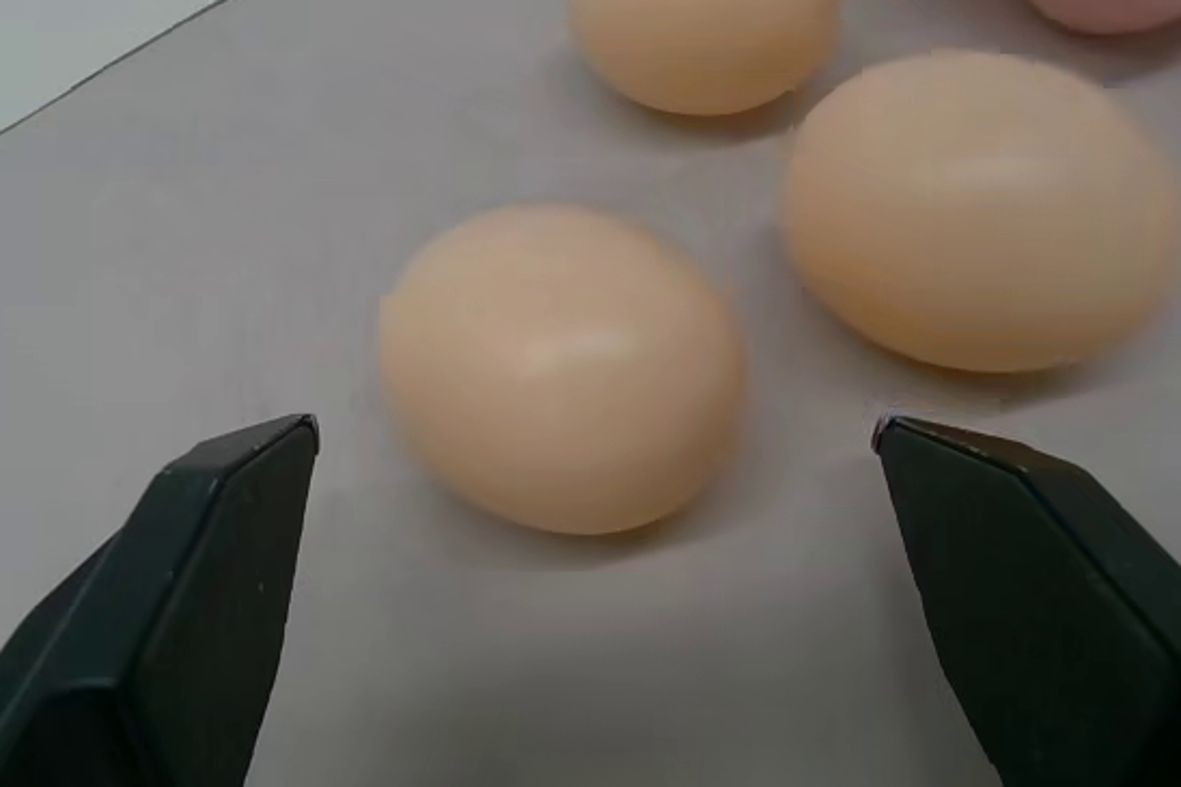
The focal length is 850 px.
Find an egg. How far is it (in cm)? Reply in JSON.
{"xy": [563, 361], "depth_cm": 9.0}
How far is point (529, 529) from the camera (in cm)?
11.2
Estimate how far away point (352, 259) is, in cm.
14.5
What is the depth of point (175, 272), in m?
0.151
